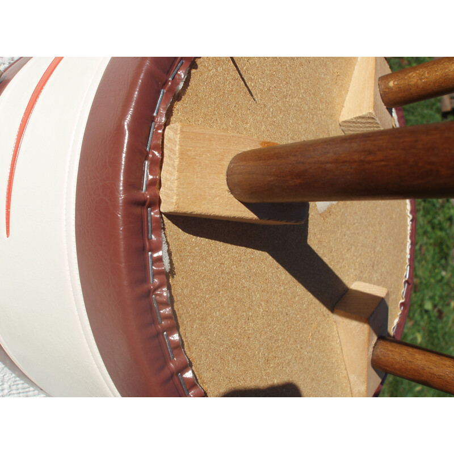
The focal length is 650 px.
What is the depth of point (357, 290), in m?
0.621
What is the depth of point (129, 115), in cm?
44.5
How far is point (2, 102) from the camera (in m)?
0.547
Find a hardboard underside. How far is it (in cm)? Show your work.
Position in the image: (276, 266)
Opposite edges: (274, 393), (276, 59)
Size in the image = sqrt((276 - 274)^2 + (393 - 59)^2) = 334 px
Physical size: about 27.6 cm
Depth = focal length * physical size / size in the image = 650 * 27.6 / 334 = 53.7 cm
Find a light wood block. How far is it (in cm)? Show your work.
Position in the image: (209, 178)
Opposite edges: (164, 148), (301, 222)
Size in the image = sqrt((301 - 164)^2 + (222 - 148)^2) = 156 px
Physical size: about 10.8 cm
Depth = focal length * physical size / size in the image = 650 * 10.8 / 156 = 45.0 cm
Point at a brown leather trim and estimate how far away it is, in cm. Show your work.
Position in the image: (127, 230)
Opposite edges: (121, 57), (137, 395)
Size in the image = sqrt((137 - 121)^2 + (395 - 57)^2) = 338 px
Physical size: about 23.4 cm
Depth = focal length * physical size / size in the image = 650 * 23.4 / 338 = 45.0 cm
